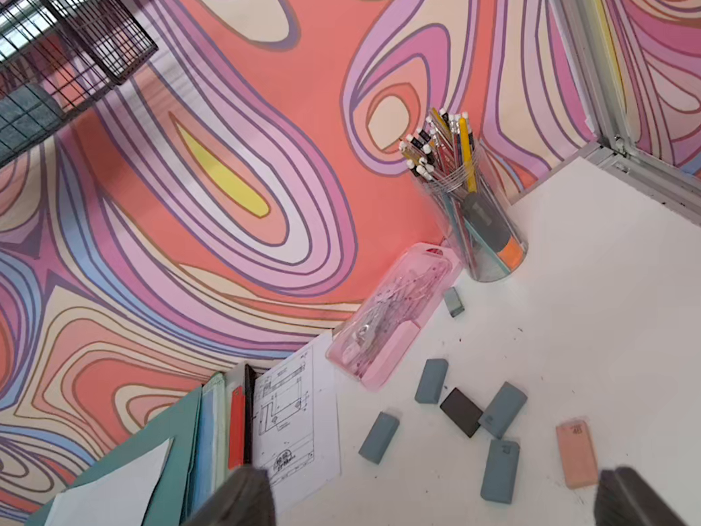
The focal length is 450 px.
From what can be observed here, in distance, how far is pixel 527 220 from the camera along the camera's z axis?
58.1cm

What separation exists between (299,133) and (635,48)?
0.425 meters

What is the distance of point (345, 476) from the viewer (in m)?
0.498

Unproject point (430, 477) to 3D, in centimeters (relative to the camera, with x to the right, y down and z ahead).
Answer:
(7.9, 18.9, 43.3)

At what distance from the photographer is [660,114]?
0.501 metres

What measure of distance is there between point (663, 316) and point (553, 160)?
32.3 cm

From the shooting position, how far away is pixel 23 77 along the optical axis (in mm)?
505

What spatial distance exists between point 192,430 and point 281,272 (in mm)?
219

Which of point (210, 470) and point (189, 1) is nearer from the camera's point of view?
point (189, 1)

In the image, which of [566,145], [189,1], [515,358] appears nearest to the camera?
[515,358]

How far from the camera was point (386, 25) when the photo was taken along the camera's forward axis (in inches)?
21.09

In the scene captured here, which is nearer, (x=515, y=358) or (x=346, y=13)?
(x=515, y=358)

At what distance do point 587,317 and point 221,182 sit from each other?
0.455 metres

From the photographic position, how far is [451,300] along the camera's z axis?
560 mm

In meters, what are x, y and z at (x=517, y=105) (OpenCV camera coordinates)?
(0.236, -0.208, 0.595)

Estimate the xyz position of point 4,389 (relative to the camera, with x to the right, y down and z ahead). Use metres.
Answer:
(-0.423, 0.145, 0.682)

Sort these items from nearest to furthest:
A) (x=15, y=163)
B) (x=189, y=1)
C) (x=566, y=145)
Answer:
(x=189, y=1) → (x=15, y=163) → (x=566, y=145)

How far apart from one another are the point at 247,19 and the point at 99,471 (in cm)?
60.2

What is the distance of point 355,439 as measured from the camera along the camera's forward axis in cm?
52.3

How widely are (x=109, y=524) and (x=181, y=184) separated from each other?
1.263 feet

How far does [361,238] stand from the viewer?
652 millimetres

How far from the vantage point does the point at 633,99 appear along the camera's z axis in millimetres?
540

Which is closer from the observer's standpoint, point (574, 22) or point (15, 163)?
point (574, 22)
